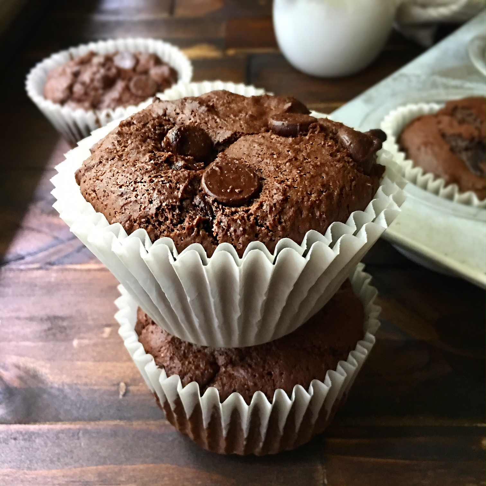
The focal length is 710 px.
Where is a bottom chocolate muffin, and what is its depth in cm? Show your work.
Pixel: (257, 374)
Endpoints: (152, 390), (366, 357)
Apparent span = √((366 - 152)² + (390 - 357)²) = 217 px
Actual span ≈ 5.4 cm
Depth = focal length · actual span / apparent span = 710 · 5.4 / 217 = 17.7 cm
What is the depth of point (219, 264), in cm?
14.6
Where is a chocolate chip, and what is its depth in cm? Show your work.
Pixel: (229, 182)
Endpoints: (202, 176), (259, 188)
Apparent span = √((259 - 202)² + (188 - 176)²) = 58 px
Actual span ≈ 1.2 cm
Depth = focal length · actual span / apparent span = 710 · 1.2 / 58 = 14.7 cm
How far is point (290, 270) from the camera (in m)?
0.149
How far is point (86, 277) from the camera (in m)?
0.238
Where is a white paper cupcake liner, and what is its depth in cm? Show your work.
Pixel: (226, 277)
Endpoints: (71, 228), (348, 272)
Apparent span = √((348 - 71)² + (272 - 228)²) = 280 px
Actual span ≈ 6.1 cm
Depth = focal length · actual span / apparent span = 710 · 6.1 / 280 = 15.5 cm
